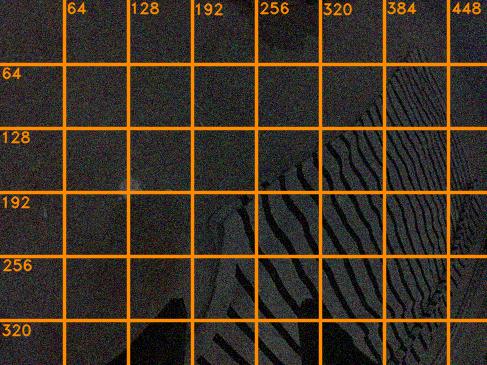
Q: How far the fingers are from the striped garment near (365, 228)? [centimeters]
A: 15 cm
